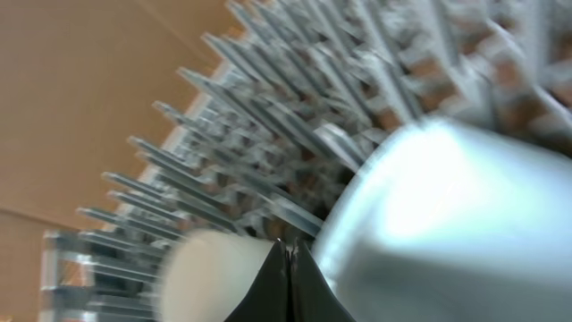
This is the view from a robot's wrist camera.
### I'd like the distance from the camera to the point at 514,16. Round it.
22 cm.

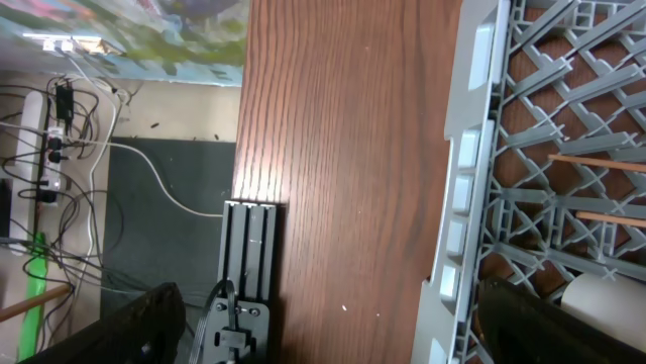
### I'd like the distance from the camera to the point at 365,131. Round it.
36 cm.

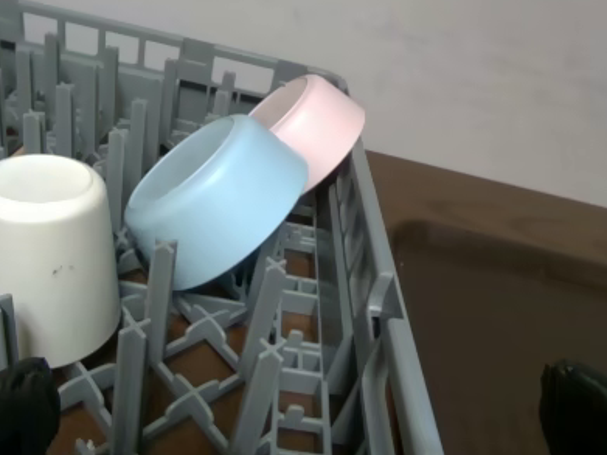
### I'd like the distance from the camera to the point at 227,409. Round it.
27 cm.

